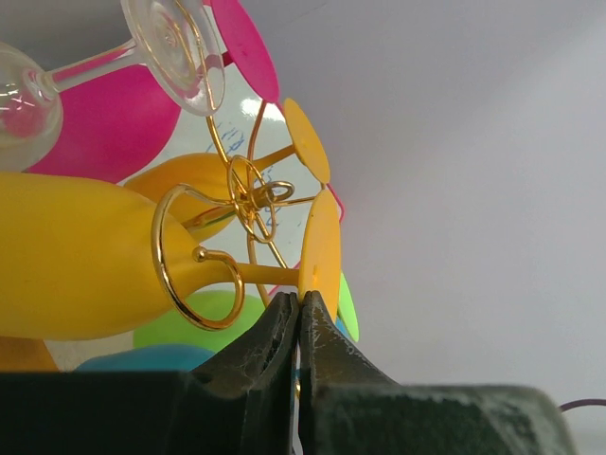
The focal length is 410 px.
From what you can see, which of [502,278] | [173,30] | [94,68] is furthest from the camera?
[502,278]

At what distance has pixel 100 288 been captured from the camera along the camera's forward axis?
0.129m

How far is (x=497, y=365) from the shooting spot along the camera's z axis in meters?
0.729

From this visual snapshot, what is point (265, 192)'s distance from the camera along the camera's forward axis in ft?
0.825

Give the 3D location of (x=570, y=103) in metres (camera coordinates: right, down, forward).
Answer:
(0.429, -0.198, 0.627)

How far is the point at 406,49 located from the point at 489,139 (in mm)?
205

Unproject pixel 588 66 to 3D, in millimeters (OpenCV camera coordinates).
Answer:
(446, -251, 611)

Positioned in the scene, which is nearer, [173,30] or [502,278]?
[173,30]

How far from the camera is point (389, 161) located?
0.715 metres

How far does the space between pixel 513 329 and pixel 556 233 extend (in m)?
0.186

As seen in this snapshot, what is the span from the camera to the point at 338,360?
8.3 centimetres

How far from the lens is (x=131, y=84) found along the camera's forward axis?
0.274m

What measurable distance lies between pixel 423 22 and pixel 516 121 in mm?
224

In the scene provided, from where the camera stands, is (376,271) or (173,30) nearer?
(173,30)

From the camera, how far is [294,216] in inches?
27.32

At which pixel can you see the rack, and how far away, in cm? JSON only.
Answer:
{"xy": [251, 199], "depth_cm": 25.3}

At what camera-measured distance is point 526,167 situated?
0.661 meters

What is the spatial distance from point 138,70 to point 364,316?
2.002ft

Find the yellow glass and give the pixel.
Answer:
(38, 257)
